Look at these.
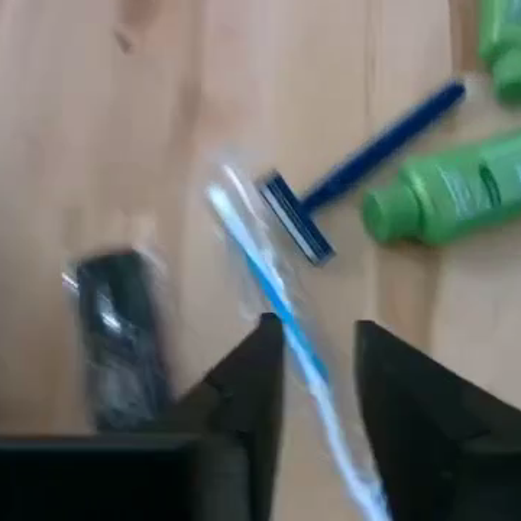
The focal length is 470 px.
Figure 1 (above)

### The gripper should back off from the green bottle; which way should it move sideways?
left

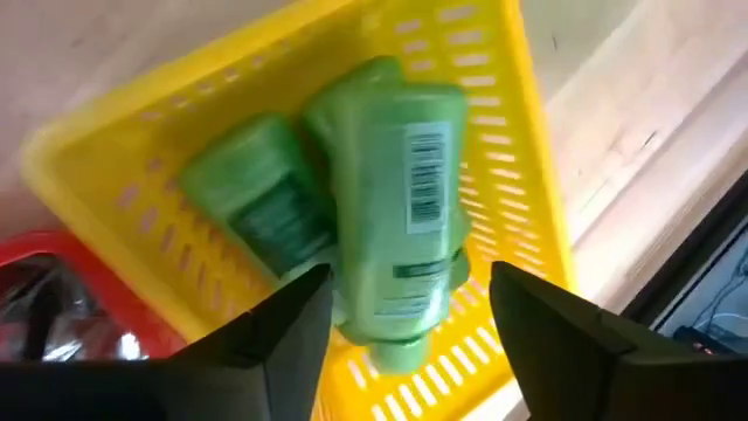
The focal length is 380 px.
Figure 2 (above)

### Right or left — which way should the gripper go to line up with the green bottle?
left

